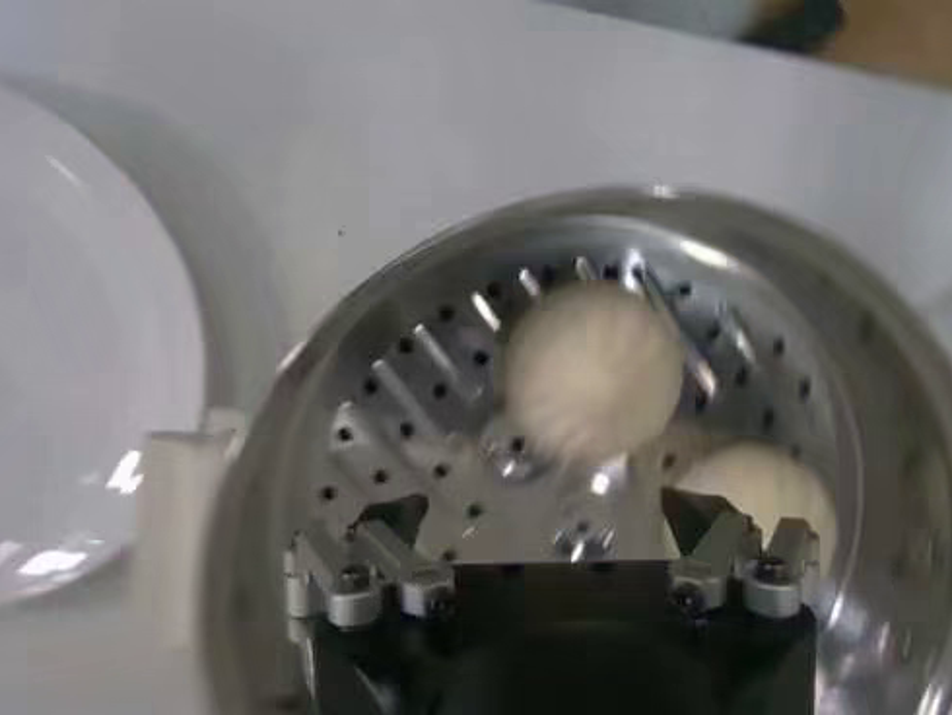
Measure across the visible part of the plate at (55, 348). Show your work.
Actual size: about 28.5 cm
Opposite edges: (54, 119), (54, 587)
Size in the image = 587 - 119 = 468 px
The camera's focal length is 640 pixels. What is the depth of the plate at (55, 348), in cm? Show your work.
Distance = focal length * actual size / size in the image = 640 * 28.5 / 468 = 39.0 cm
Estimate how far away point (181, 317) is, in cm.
38.2
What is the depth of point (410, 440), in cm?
28.6
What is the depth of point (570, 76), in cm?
40.8
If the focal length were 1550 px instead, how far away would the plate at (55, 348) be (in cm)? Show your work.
Distance = focal length * actual size / size in the image = 1550 * 28.5 / 468 = 94.4 cm
